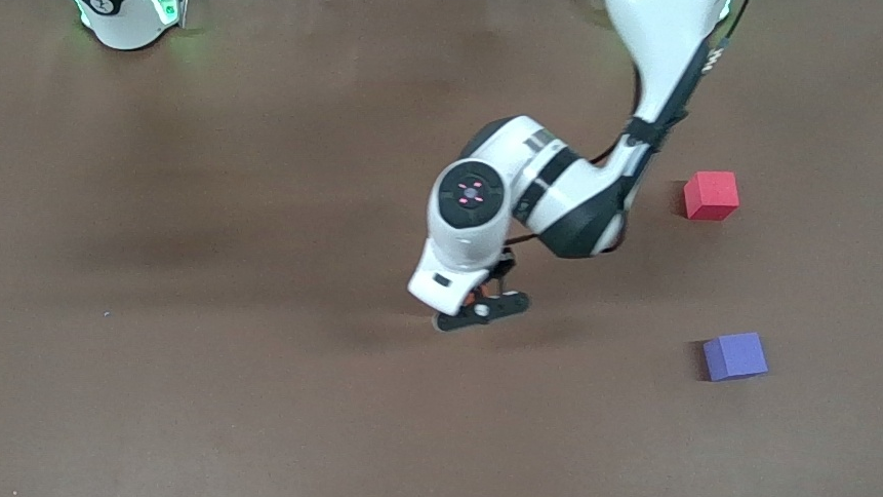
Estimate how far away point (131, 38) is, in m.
1.27
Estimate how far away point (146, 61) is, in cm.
128.8
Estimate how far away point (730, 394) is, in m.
1.04
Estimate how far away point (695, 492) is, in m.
1.00
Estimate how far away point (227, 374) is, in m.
1.08
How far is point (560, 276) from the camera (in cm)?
111.8
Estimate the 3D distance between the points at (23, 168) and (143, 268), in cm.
30.5
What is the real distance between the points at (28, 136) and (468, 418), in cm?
93.2
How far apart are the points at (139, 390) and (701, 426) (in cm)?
87.3
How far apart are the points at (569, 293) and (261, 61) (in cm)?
71.4
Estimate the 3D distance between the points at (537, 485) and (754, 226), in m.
0.57
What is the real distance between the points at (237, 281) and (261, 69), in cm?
42.2
